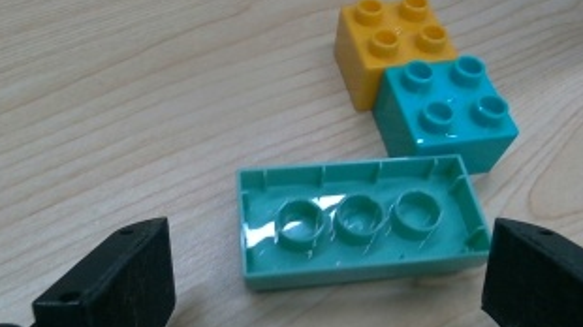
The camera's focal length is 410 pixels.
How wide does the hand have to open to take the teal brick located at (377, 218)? Roughly 32 mm.
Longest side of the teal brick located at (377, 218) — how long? It's 63 mm long.
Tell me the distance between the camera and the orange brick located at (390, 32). Estimated at 129 mm.
